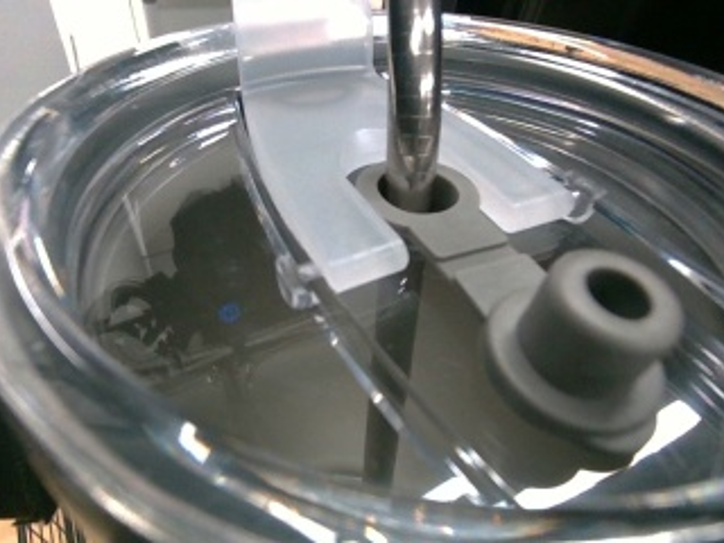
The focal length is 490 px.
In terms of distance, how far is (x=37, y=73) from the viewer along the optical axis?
1.362m

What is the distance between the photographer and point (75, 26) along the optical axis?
148.7cm

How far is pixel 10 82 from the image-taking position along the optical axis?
1345mm

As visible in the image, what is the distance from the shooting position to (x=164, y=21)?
58.57 inches
